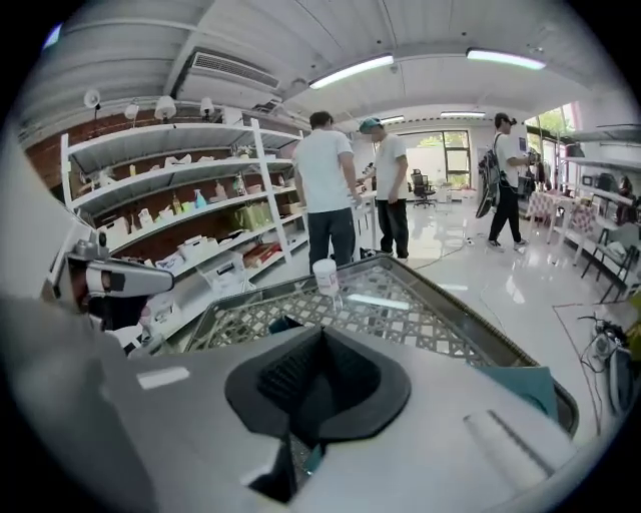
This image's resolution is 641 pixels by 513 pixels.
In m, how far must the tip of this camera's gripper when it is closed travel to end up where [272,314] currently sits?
0.309

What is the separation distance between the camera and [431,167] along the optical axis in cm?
403.0

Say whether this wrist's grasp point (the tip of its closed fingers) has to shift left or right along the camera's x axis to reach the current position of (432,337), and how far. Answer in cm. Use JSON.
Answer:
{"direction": "right", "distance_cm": 20.8}

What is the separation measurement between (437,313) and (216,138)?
242.2cm

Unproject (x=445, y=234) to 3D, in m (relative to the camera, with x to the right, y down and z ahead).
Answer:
(1.971, -0.273, 2.058)

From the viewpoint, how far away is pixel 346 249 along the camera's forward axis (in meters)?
1.097

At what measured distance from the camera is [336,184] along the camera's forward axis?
0.948 m

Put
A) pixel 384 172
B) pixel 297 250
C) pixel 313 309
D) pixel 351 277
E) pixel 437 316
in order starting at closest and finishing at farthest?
pixel 437 316 → pixel 313 309 → pixel 351 277 → pixel 384 172 → pixel 297 250

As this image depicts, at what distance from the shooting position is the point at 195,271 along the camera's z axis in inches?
60.81

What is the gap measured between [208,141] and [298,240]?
1910mm

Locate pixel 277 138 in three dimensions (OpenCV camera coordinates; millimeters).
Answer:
(-711, -1755, 1970)

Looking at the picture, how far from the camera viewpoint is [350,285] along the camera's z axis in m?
0.416

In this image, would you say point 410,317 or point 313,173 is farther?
point 313,173

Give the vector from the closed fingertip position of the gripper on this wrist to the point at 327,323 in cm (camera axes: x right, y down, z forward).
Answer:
(1.4, 10.4, 20.8)

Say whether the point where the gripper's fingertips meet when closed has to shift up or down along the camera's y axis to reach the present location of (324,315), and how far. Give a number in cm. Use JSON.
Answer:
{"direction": "down", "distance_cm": 9.6}

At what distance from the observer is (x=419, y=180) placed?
3.991 m

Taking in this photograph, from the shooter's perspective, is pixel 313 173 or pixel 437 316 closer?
pixel 437 316

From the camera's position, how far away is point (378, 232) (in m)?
2.617

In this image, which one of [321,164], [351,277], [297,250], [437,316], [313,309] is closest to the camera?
[437,316]

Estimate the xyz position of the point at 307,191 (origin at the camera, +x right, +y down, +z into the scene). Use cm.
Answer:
(-11.2, -42.6, 102.8)

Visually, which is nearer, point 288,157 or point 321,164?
point 321,164

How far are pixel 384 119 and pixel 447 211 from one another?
2.913 meters

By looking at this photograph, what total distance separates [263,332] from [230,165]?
1.826 m

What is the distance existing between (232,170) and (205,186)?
1.390ft

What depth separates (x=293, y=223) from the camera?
301.8 cm

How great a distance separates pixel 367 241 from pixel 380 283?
209.0 cm

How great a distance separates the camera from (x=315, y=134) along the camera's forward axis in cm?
90.4
